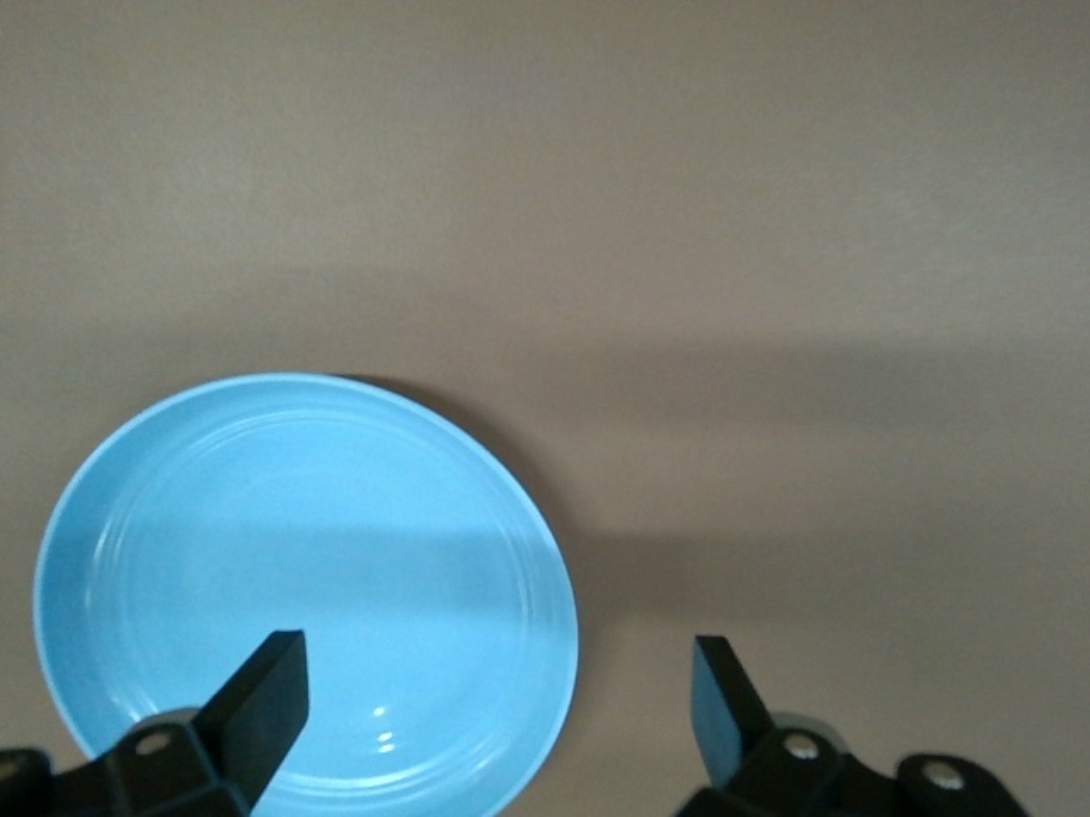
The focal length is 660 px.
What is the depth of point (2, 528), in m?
0.258
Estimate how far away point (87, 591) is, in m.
0.246
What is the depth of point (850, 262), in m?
0.234
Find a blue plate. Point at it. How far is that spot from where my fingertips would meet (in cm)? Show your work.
Where the fingertips would meet: at (505, 651), depth ≈ 16.4 cm
Blue plate: at (263, 502), depth ≈ 24.9 cm
Ahead = object depth − fingertip depth = 24.9 − 16.4 = 8.5 cm
Right of the fingertips ≈ -9.8 cm
Down from the fingertips ≈ -2.5 cm
Distance = √(ahead² + right² + down²) = √(8.5² + (-9.8)² + (-2.5)²) = 13.2 cm
